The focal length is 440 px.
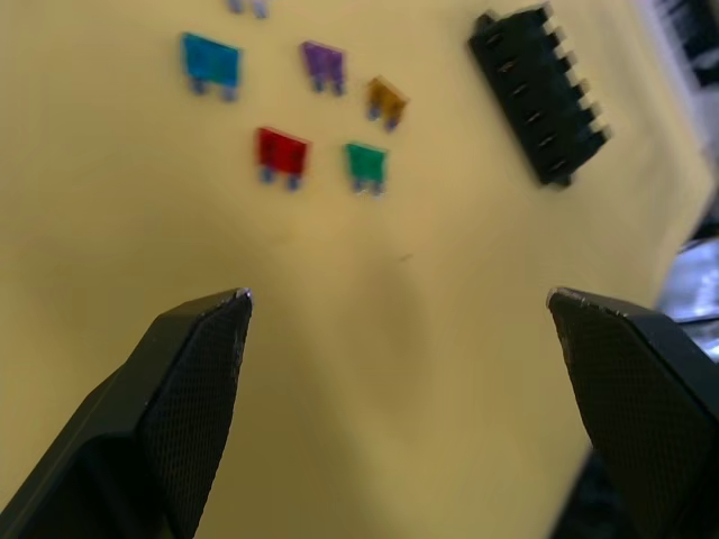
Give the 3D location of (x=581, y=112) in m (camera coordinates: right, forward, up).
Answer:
(0.131, 0.256, 0.091)

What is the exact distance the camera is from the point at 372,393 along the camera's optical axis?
15.4cm

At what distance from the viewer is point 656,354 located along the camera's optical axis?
0.066 meters

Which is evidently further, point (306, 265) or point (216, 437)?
point (306, 265)

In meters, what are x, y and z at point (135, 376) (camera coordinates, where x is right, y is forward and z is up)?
(-0.031, 0.062, -0.015)

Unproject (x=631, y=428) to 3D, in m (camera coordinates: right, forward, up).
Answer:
(0.045, 0.071, -0.026)

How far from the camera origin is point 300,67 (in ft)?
0.602

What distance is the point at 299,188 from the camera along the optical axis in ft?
0.539

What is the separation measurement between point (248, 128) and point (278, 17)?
2.41 inches

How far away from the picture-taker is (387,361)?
0.163m

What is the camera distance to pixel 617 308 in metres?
0.078

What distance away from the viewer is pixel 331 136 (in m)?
0.182

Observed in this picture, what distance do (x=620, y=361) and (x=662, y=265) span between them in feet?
1.102

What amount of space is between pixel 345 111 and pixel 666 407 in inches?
6.40

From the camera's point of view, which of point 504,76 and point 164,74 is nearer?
point 164,74

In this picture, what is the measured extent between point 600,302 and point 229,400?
7.4 cm

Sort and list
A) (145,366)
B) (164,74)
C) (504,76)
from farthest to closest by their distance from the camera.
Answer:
(504,76) > (164,74) > (145,366)

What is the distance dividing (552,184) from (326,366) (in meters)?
0.200

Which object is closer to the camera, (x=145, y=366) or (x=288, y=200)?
(x=145, y=366)

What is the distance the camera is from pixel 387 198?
18.9 centimetres

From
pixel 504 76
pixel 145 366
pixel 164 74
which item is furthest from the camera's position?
pixel 504 76

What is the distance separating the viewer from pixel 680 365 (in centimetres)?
6.3
